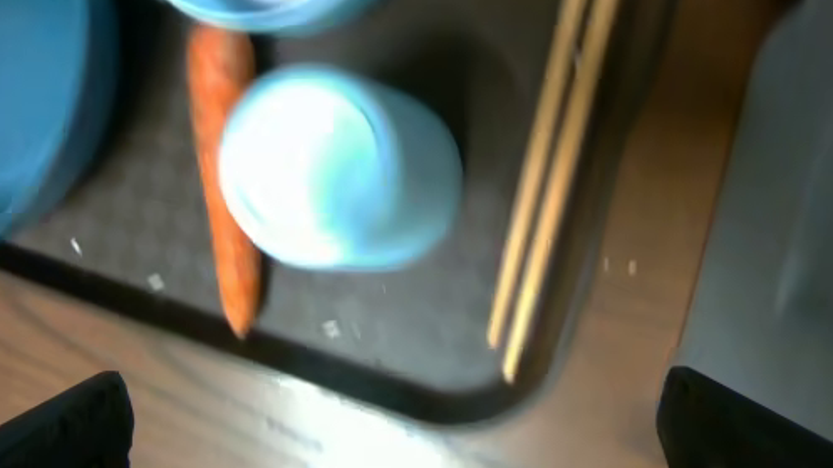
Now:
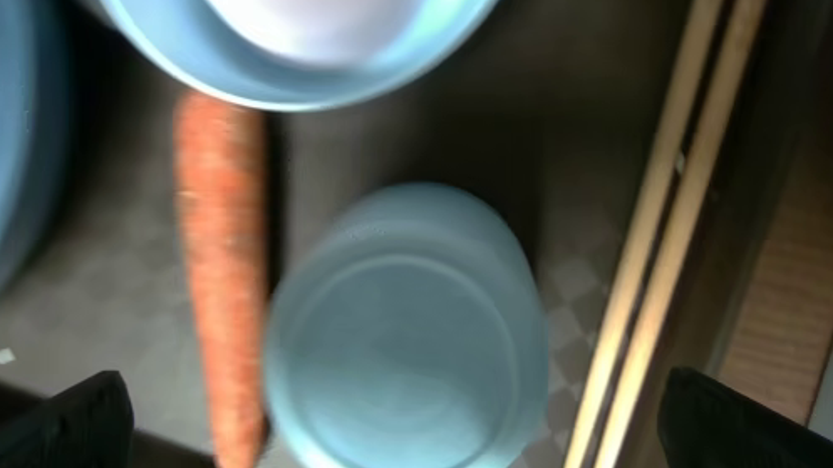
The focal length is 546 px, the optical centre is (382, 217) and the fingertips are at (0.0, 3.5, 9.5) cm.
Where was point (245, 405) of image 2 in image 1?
[243, 262]
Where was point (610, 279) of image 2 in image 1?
[521, 154]
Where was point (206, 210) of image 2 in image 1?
[210, 115]
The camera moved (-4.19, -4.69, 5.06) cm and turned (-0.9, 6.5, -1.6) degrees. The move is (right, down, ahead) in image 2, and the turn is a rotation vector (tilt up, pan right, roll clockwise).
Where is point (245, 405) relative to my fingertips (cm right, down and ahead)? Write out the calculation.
Match in image 1: (243, 262)
Lens distortion: small
Without the rotation = (243, 262) rotated by (0.9, -6.5, 1.6) degrees = (174, 250)
Disparity in y = 250 - 405 = -155 px
Pixels from centre = 250 - 217 = 33 px
Depth = (focal length * move down - pixels from centre * move ahead) / disparity = (546 * (-4.69) - 33 * 5.06) / (-155) = (-2560.74 - 166.98) / (-155) = -2727.72 / (-155) = 17.6 cm
Right of the camera = (x - centre x) * depth / focal length = (245 - 382) * 17.6 / 546 = -4.4 cm
Down from the camera = (y - centre y) * depth / focal length = (405 - 217) * 17.6 / 546 = 6.1 cm
Offset = (right, down, depth) - fingertips = (-4.4, 6.1, 17.6) - (0.0, 3.5, 9.5) = (-4.4, 2.6, 8.1) cm
Is that point where the fingertips would close? no
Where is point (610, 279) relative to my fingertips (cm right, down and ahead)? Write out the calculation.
Match in image 1: (521, 154)
Lens distortion: small
Without the rotation = (521, 154) rotated by (0.9, -6.5, 1.6) degrees = (459, 150)
Disparity in x = 459 - 610 = -151 px
Pixels from centre = 459 - 382 = 77 px
Depth = (focal length * move right - pixels from centre * move ahead) / disparity = (546 * (-4.19) - 77 * 5.06) / (-151) = (-2287.74 - 389.62) / (-151) = -2677.36 / (-151) = 17.7 cm
Right of the camera = (x - centre x) * depth / focal length = (610 - 382) * 17.7 / 546 = 7.4 cm
Down from the camera = (y - centre y) * depth / focal length = (279 - 217) * 17.7 / 546 = 2.0 cm
Offset = (right, down, depth) - fingertips = (7.4, 2.0, 17.7) - (0.0, 3.5, 9.5) = (7.4, -1.5, 8.2) cm
Is that point where the fingertips would close? no
